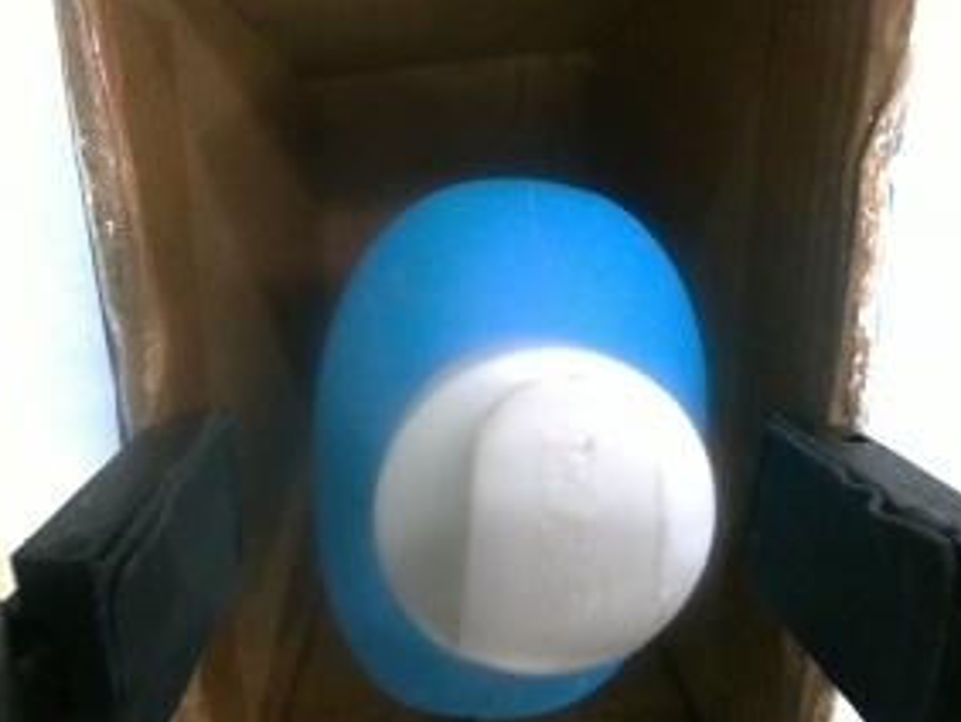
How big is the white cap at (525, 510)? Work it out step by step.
True size ≈ 3.3 cm
Endpoints: (376, 510), (713, 510)
Apparent size = 713 - 376 = 337 px
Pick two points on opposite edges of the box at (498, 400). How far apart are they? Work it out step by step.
True size ≈ 8.6 cm
Endpoints: (127, 400), (829, 400)
Apparent size = 829 - 127 = 702 px
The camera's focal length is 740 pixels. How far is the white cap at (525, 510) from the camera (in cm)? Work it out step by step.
Depth = focal length * true size / apparent size = 740 * 3.3 / 337 = 7.2 cm
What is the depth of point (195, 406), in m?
0.103
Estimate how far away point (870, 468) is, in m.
0.076
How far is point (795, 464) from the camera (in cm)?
8.2
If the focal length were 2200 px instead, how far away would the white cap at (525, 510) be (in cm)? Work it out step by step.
Depth = focal length * true size / apparent size = 2200 * 3.3 / 337 = 21.5 cm
